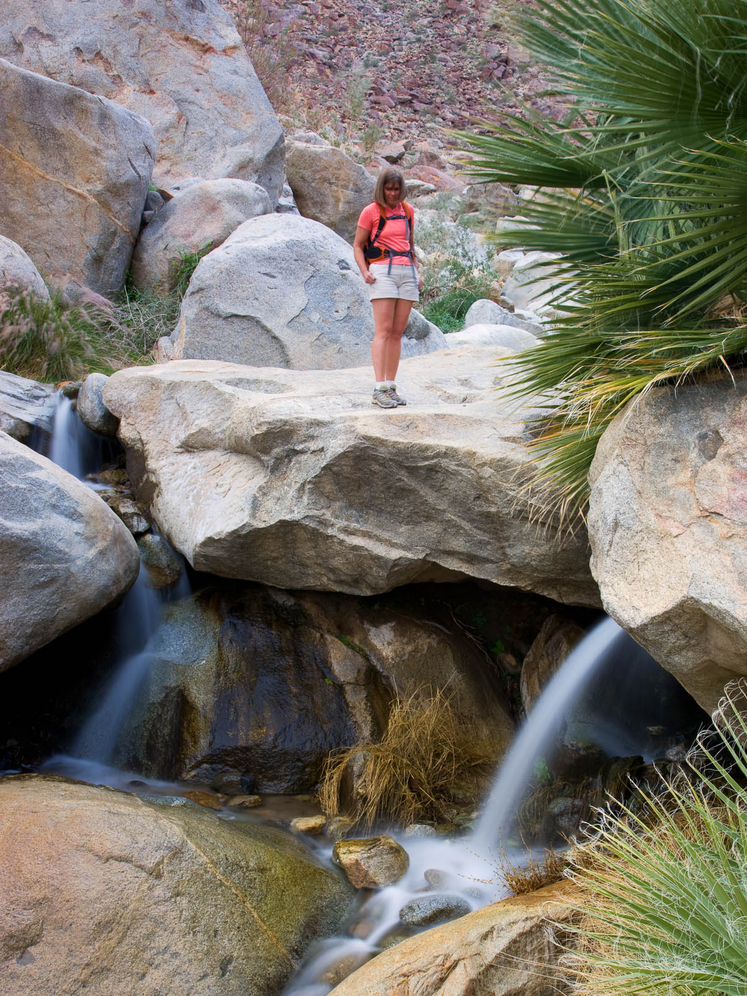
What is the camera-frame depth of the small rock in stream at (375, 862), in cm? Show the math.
Opposite edges: (333, 860), (409, 860)
Actual span across the view ~ 38.6 cm
Apparent span = 409 - 333 = 76 px
Focal length ~ 860 px
Distance = focal length * actual span / apparent span = 860 * 38.6 / 76 = 436.8 cm
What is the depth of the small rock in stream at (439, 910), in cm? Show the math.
Opposite edges: (400, 919), (466, 900)
Actual span across the view ~ 31.8 cm
Apparent span = sqrt((466 - 400)**2 + (919 - 900)**2) = 69 px
Distance = focal length * actual span / apparent span = 860 * 31.8 / 69 = 396.3 cm
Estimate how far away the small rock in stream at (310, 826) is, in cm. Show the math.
Opposite edges: (289, 826), (326, 822)
Actual span across the view ~ 20.9 cm
Apparent span = sqrt((326 - 289)**2 + (826 - 822)**2) = 37 px
Distance = focal length * actual span / apparent span = 860 * 20.9 / 37 = 485.8 cm
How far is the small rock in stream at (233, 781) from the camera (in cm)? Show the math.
Opposite edges: (211, 779), (253, 792)
Actual span across the view ~ 25.8 cm
Apparent span = sqrt((253 - 211)**2 + (792 - 779)**2) = 44 px
Distance = focal length * actual span / apparent span = 860 * 25.8 / 44 = 504.3 cm
